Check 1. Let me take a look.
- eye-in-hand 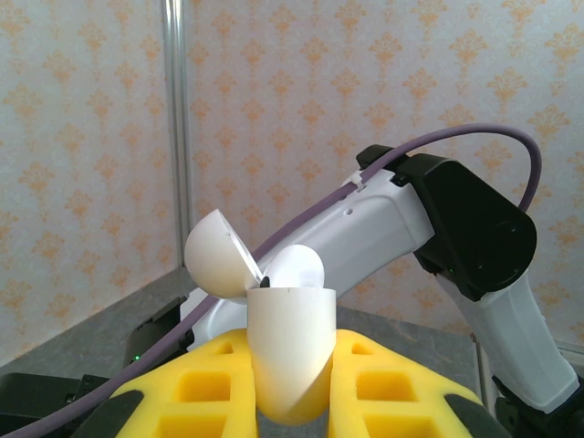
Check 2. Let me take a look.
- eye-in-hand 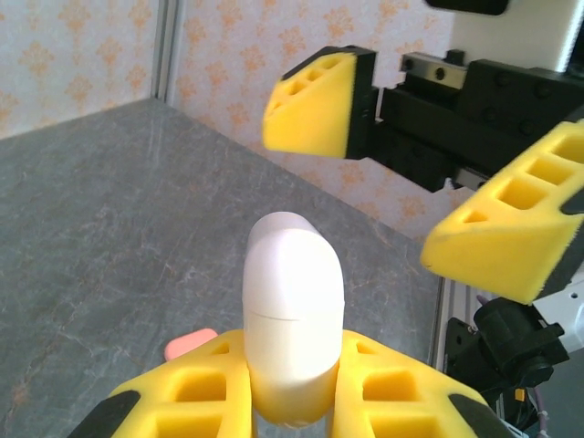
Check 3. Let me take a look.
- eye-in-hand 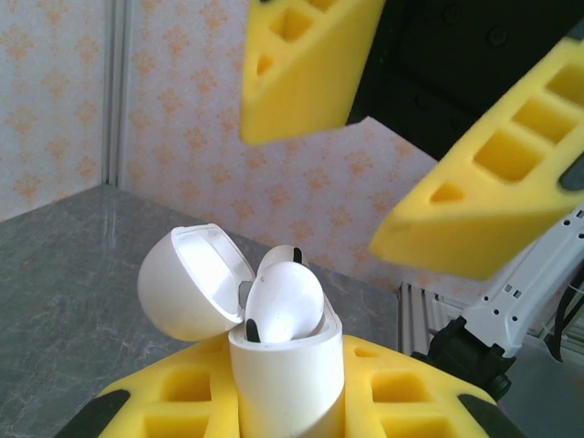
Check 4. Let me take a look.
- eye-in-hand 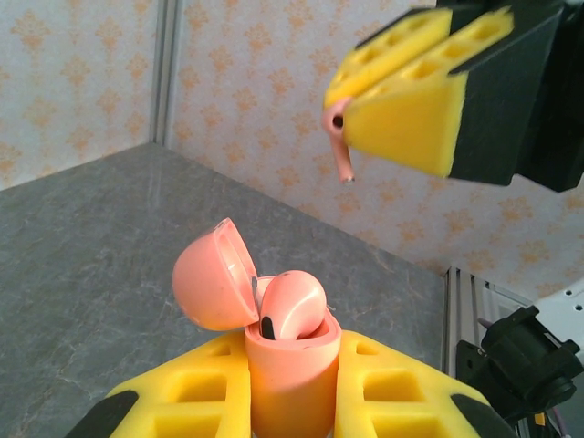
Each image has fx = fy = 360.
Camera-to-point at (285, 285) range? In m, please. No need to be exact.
0.08
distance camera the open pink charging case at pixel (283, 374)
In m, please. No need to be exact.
0.07
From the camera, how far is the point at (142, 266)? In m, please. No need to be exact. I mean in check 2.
0.45
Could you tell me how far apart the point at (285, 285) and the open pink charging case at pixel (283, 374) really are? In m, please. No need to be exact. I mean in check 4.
0.02
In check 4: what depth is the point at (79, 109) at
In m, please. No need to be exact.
0.66
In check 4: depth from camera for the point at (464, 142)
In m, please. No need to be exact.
0.12
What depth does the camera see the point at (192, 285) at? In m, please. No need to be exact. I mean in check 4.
0.07
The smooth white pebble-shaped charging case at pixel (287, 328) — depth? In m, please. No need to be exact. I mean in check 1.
0.07
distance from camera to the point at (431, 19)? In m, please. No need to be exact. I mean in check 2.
0.57
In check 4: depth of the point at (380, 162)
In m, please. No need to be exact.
0.70
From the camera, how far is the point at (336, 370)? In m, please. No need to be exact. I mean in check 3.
0.06
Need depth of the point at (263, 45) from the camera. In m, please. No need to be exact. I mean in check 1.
0.76
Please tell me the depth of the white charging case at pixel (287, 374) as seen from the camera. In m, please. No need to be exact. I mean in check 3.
0.06
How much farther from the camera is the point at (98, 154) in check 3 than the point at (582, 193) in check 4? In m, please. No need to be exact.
0.23
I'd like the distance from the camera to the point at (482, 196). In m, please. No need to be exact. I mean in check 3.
0.07
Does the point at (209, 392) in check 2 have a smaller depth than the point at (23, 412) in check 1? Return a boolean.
True
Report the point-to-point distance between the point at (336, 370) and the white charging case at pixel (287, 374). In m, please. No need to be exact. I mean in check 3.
0.01
